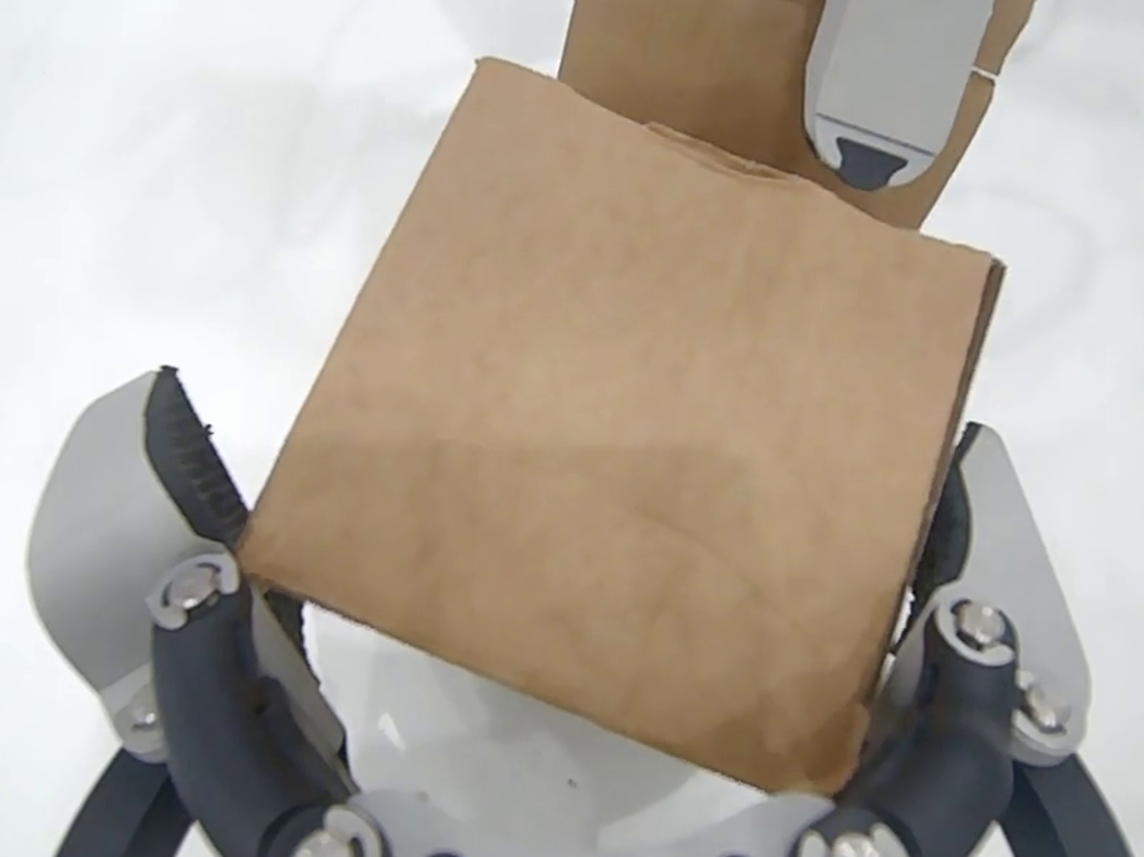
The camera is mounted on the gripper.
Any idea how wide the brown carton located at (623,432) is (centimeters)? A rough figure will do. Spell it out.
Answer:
Eight centimetres
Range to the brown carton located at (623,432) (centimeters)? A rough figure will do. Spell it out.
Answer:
Nine centimetres
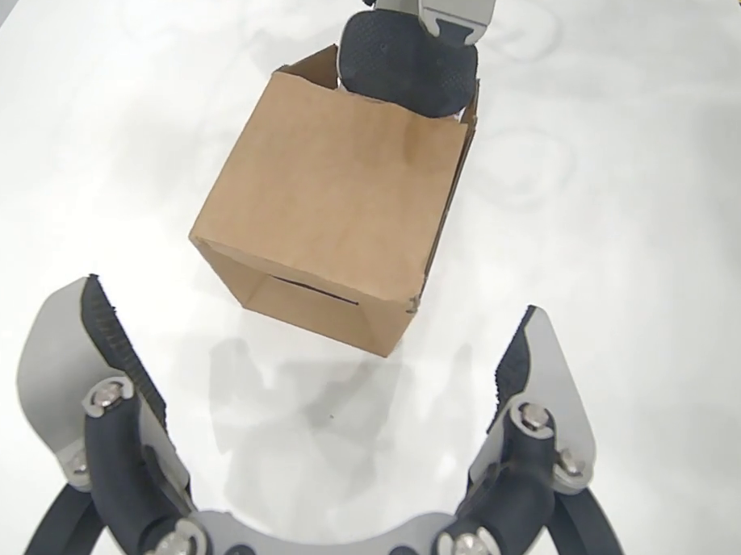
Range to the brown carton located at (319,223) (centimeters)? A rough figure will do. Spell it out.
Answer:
Thirteen centimetres
